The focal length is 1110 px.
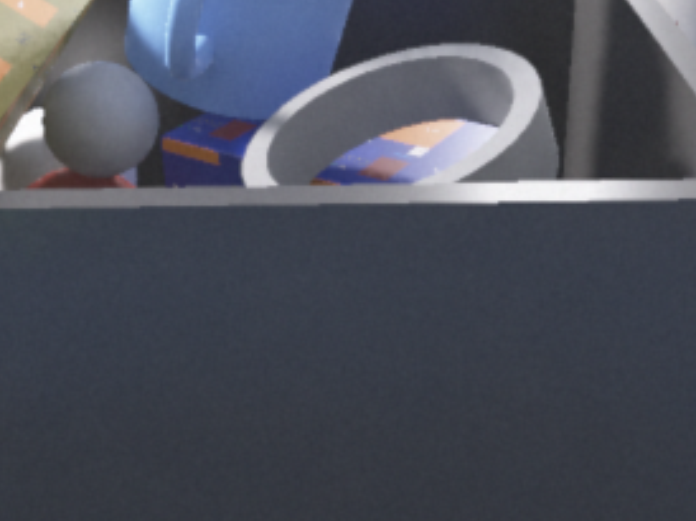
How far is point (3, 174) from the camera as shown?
0.452m

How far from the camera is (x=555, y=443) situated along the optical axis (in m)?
0.293

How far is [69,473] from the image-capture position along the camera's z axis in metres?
0.302

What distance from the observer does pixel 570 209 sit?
0.259 meters

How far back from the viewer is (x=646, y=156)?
0.370 m

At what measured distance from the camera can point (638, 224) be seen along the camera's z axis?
0.856ft

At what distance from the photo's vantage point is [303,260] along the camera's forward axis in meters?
0.267

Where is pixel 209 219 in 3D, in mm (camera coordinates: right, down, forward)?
(-33, -10, 262)

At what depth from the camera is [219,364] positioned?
0.928 feet

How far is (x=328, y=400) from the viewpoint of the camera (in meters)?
0.288
